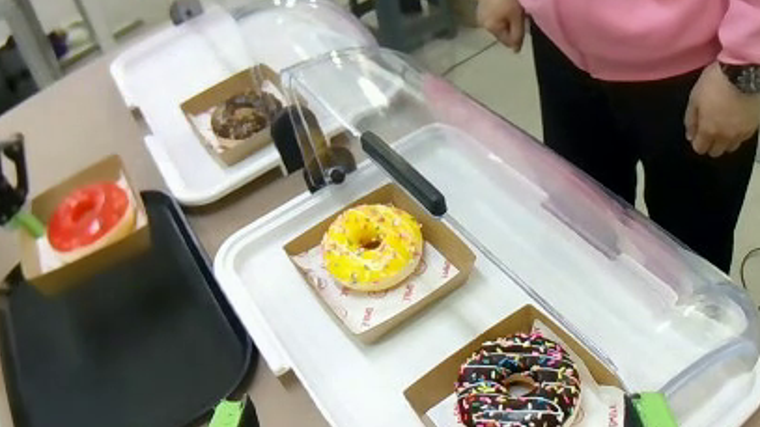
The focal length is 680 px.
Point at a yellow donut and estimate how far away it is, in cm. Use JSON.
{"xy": [374, 241], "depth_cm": 63.3}
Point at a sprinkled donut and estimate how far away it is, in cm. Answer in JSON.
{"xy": [506, 418], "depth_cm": 48.4}
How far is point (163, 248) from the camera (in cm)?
74.0
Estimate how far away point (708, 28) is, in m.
0.625
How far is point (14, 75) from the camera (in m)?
2.073
